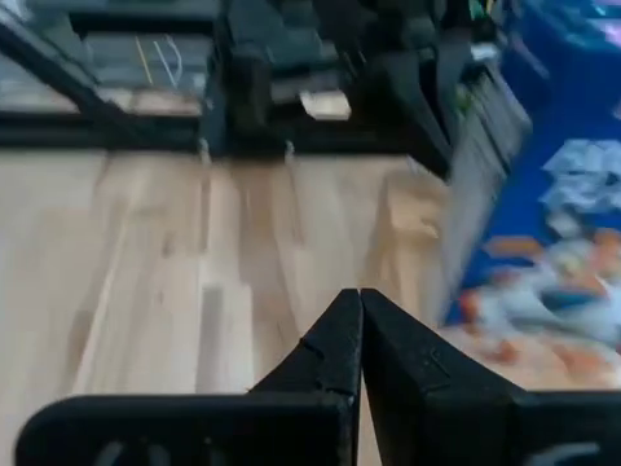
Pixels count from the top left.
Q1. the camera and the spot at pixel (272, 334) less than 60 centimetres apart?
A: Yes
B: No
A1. A

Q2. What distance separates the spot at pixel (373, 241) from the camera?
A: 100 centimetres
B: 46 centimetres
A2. B

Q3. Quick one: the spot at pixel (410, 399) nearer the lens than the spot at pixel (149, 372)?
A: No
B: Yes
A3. B

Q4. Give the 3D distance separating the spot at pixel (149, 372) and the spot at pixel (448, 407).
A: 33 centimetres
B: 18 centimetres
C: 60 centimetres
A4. A

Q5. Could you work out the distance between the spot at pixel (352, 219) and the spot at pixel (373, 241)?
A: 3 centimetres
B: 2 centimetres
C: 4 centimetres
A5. C

